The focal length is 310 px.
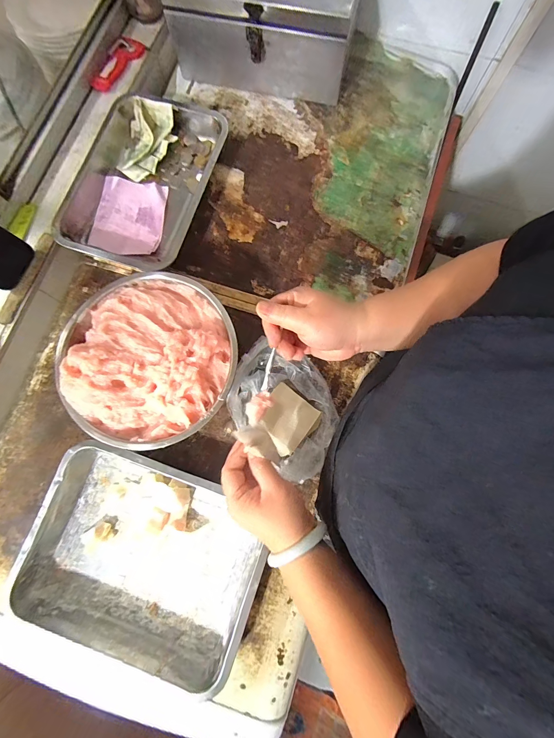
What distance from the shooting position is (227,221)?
548 mm

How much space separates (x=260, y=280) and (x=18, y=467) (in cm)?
47.6

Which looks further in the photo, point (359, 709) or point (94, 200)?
point (94, 200)

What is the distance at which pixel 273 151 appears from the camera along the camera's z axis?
572mm

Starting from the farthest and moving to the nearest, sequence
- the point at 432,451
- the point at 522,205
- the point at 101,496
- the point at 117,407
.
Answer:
the point at 522,205 > the point at 101,496 > the point at 117,407 > the point at 432,451

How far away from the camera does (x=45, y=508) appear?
16.82 inches

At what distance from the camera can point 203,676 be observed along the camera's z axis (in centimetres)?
39.6

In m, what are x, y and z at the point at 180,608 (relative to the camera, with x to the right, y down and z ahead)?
(-0.135, 0.336, 0.437)

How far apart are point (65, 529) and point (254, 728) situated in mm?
371

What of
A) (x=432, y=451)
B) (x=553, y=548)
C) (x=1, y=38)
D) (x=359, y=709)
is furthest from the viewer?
(x=1, y=38)

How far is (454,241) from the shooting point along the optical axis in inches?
41.38

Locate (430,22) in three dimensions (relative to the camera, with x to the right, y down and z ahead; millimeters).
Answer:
(282, -637, 575)

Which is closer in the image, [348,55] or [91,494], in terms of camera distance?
[91,494]

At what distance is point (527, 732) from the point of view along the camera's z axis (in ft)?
0.467

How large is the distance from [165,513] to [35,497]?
20.6cm

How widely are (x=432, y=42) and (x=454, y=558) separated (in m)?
0.866

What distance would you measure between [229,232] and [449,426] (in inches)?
18.72

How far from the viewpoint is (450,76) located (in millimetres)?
634

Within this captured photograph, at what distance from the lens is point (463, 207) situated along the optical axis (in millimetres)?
939

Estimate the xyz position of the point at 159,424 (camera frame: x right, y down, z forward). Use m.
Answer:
(-0.155, 0.074, 0.413)

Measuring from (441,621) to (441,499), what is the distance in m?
0.067

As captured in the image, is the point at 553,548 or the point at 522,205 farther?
the point at 522,205

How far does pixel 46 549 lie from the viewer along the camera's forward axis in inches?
17.18
